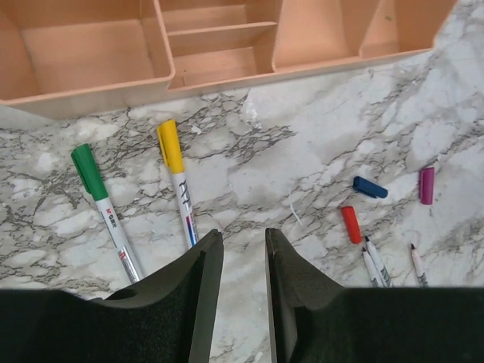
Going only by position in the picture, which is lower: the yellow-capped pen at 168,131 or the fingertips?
the fingertips

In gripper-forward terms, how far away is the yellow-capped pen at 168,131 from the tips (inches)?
4.4

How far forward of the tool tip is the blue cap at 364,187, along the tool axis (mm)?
126

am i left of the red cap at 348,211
yes

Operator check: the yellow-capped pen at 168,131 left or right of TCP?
left

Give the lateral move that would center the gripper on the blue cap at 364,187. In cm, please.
11.5 to the right

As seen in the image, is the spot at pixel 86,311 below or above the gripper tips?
below

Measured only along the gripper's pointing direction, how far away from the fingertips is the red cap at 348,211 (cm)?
10.7

